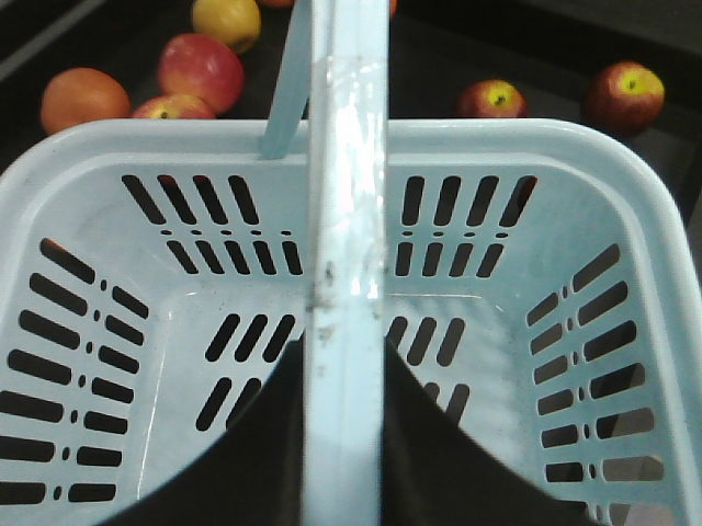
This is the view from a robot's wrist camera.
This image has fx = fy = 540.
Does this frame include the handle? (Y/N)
Y.
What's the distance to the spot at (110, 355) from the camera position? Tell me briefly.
The distance between the lens and the spot at (110, 355) is 30.0 cm.
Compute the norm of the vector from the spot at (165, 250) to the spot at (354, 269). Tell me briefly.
The spot at (165, 250) and the spot at (354, 269) sit about 24.7 cm from each other.
